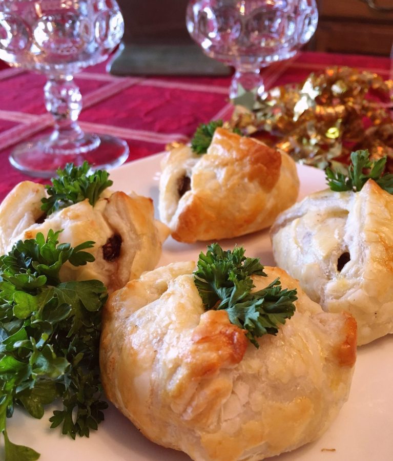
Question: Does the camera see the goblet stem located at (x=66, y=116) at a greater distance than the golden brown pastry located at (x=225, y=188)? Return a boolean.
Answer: true

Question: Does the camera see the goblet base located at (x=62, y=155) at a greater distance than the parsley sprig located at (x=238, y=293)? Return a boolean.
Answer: true

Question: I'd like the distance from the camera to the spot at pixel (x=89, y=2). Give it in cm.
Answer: That's 48.9cm.

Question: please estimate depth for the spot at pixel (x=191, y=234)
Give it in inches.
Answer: I'd say 15.4in.

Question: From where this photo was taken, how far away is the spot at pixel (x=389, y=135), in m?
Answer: The camera is 0.480m from the spot at pixel (x=389, y=135).

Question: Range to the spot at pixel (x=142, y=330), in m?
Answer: It's about 0.302m away.

